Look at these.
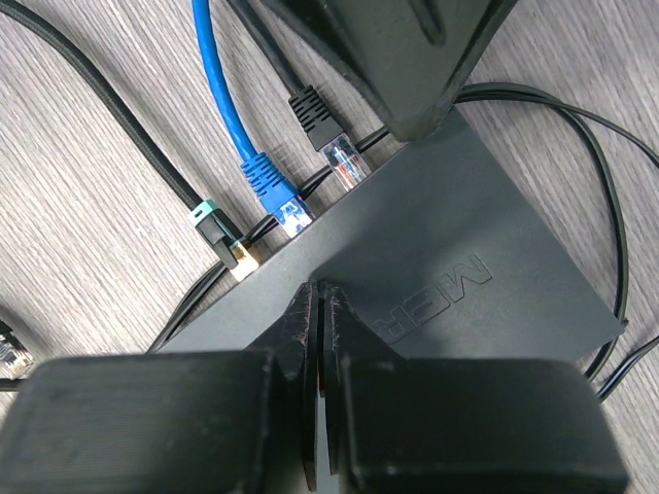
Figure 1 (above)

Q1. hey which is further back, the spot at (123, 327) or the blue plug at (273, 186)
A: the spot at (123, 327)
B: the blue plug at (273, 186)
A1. A

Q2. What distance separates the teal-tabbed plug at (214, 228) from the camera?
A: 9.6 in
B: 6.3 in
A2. B

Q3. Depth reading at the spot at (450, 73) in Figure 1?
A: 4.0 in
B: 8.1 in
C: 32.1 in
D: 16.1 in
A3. A

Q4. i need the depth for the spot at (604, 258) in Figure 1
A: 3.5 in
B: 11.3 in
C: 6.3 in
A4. C

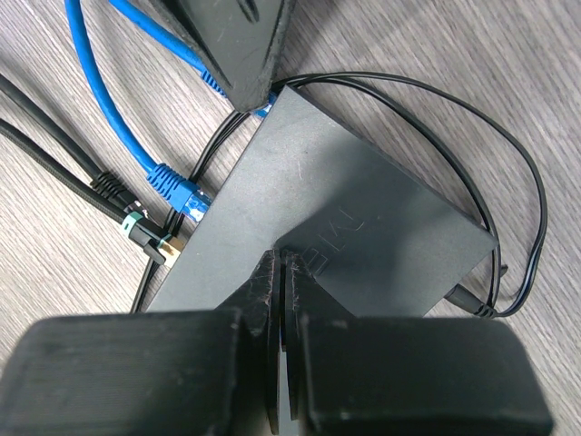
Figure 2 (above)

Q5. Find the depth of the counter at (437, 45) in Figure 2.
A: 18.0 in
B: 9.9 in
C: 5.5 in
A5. C

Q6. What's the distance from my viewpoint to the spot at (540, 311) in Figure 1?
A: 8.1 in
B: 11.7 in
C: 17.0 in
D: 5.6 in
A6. D

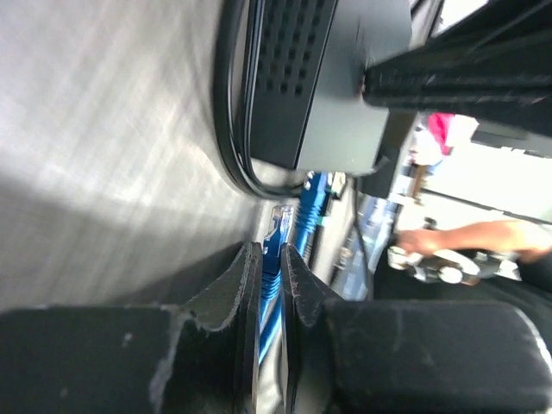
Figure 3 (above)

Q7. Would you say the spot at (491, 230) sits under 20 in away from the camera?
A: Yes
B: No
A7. B

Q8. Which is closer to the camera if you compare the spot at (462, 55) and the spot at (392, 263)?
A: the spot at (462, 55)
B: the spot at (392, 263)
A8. A

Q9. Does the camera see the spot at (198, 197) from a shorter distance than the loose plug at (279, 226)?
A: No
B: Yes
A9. B

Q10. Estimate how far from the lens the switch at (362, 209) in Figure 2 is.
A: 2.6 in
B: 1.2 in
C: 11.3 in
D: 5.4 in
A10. D

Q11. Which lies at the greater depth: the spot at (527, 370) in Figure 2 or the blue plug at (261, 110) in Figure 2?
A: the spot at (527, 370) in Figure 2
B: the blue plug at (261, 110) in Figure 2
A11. B

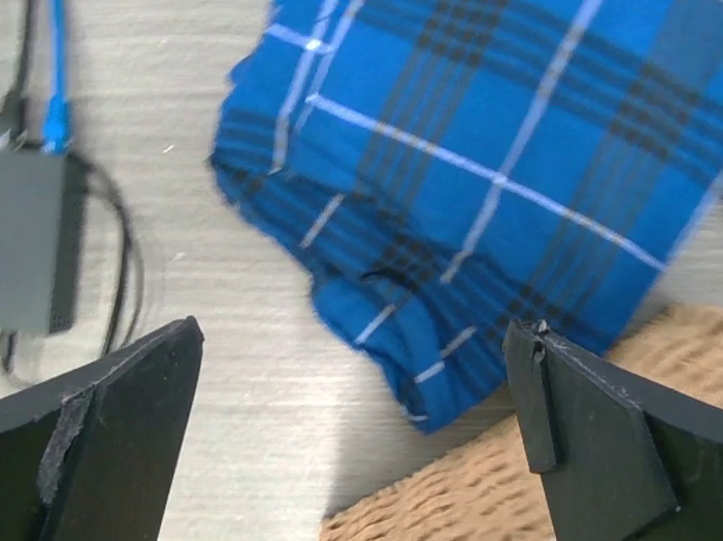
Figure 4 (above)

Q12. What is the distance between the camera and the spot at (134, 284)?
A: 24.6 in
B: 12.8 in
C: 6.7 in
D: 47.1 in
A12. B

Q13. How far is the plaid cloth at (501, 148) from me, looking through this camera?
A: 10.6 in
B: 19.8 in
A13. A

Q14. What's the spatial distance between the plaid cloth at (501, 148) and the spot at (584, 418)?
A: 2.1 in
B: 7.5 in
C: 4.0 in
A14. B

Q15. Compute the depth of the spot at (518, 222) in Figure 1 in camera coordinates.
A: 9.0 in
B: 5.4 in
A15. B

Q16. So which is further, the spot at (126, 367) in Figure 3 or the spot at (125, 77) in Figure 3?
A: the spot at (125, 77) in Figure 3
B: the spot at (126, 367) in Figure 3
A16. A

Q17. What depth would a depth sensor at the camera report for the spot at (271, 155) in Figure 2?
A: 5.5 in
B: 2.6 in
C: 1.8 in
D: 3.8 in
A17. A

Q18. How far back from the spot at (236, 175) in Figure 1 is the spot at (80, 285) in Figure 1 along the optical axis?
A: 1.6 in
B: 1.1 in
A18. B

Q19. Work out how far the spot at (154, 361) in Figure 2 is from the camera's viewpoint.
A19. 1.2 in

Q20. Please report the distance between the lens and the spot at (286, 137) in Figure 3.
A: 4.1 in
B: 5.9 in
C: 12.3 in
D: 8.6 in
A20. A

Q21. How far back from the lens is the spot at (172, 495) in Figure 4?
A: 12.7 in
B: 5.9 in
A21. A

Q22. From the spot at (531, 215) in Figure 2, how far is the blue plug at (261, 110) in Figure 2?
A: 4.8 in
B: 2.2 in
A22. A

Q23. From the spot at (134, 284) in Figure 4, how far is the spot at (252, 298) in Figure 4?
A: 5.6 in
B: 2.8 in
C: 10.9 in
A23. B

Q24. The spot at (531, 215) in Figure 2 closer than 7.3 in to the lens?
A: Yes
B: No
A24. A

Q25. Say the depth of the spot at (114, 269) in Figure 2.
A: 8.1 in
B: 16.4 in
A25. A

